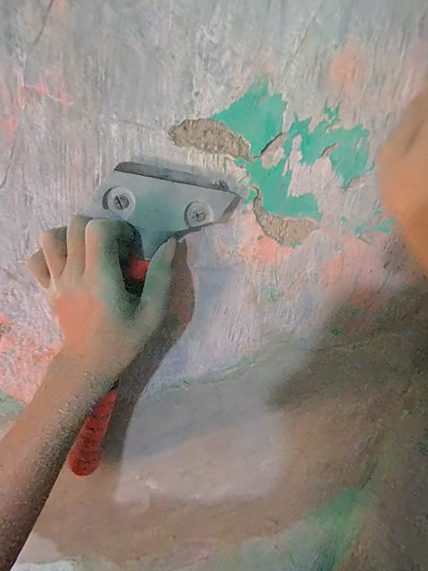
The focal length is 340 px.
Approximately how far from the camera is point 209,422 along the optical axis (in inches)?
15.66

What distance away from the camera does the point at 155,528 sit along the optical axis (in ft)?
1.546

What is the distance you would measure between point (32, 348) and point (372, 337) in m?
0.362

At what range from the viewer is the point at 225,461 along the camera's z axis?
0.438 meters

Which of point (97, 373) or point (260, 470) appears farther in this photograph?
point (260, 470)

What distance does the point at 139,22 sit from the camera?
0.746 ft

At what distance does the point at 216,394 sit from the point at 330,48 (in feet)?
1.093

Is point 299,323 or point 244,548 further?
point 244,548

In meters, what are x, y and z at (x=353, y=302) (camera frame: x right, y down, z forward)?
(0.152, 0.019, 0.367)

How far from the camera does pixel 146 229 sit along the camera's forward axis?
267mm

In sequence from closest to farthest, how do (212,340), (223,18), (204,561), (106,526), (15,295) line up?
1. (223,18)
2. (15,295)
3. (212,340)
4. (106,526)
5. (204,561)

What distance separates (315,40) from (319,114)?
0.048 m

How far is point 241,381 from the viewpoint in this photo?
1.250 ft

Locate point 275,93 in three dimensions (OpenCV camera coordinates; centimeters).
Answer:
(4.7, -14.3, 26.2)

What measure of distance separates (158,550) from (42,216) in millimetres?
514

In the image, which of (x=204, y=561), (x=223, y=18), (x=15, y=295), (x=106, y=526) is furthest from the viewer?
(x=204, y=561)

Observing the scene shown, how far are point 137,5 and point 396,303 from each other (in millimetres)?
353

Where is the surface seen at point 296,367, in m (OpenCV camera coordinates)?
(0.096, 0.096, 0.390)

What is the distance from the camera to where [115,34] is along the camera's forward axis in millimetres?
227

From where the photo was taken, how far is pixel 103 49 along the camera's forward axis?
0.751 ft

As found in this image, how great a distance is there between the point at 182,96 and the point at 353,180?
0.161 meters

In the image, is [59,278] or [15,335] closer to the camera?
[59,278]

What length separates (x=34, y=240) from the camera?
0.268 metres
